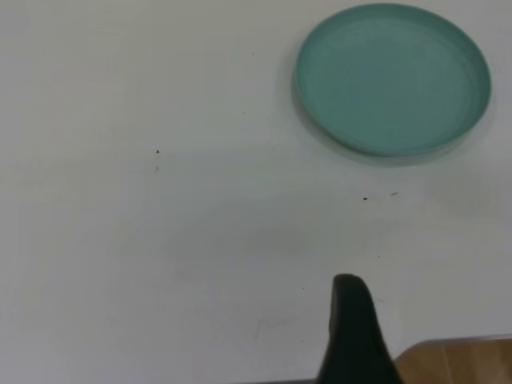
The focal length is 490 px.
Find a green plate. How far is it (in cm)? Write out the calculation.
Location: (392, 78)
Endpoints: (294, 80), (490, 80)
Size in pixels = 490 - 294 = 196 px
Physical size: about 20.1 cm
Depth = focal length * physical size / size in pixels = 490 * 20.1 / 196 = 50.2 cm
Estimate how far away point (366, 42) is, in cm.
54.6
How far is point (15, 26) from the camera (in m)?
0.575
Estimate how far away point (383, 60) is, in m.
0.536
